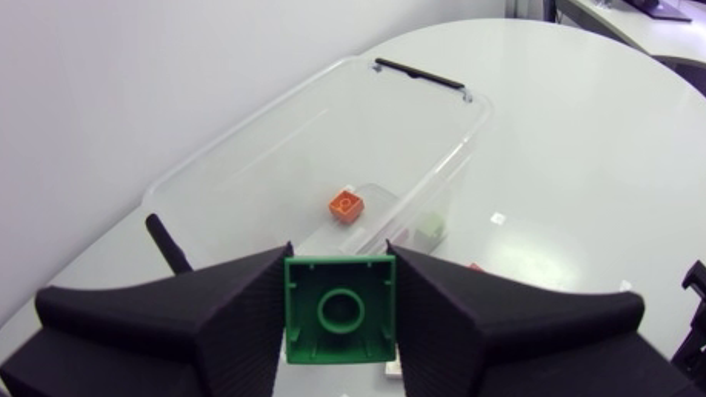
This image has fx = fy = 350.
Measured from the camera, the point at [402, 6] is 800 mm away.
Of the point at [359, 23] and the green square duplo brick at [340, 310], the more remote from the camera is the point at [359, 23].
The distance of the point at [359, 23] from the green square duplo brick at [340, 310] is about 765 mm.
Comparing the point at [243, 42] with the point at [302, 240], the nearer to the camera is the point at [302, 240].
